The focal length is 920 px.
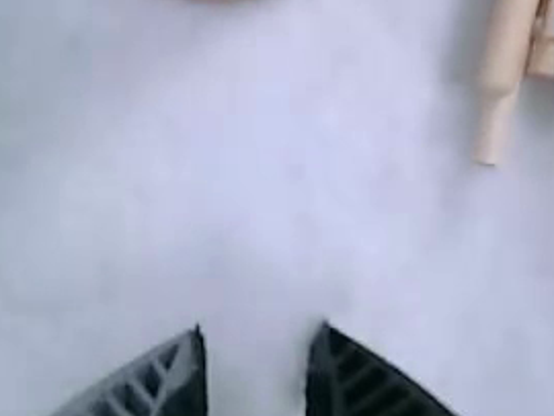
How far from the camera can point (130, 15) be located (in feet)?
0.525

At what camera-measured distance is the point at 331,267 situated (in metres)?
0.149

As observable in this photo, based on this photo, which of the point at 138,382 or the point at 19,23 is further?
the point at 19,23

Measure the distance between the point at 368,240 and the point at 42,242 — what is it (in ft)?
0.181

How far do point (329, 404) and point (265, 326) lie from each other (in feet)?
0.107

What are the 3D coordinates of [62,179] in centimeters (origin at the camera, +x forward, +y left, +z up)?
(15.8, 3.7, 0.5)

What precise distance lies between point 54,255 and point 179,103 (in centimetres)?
3.3

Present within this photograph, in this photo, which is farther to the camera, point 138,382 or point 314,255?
point 314,255

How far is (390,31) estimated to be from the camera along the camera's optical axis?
0.153m

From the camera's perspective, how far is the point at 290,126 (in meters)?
0.153

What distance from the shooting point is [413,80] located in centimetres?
15.1

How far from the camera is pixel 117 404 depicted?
114mm

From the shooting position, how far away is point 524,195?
14.6 cm

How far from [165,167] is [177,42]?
2.2 centimetres

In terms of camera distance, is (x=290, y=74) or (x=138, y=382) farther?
(x=290, y=74)

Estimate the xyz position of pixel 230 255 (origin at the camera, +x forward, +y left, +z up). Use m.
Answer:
(0.152, 0.008, -0.008)

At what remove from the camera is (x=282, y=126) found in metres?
0.153

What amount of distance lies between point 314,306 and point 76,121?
2.04 inches

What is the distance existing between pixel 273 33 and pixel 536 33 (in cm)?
4.3

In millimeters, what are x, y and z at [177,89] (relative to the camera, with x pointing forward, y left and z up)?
(157, 17, 20)

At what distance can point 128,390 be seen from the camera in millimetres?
119
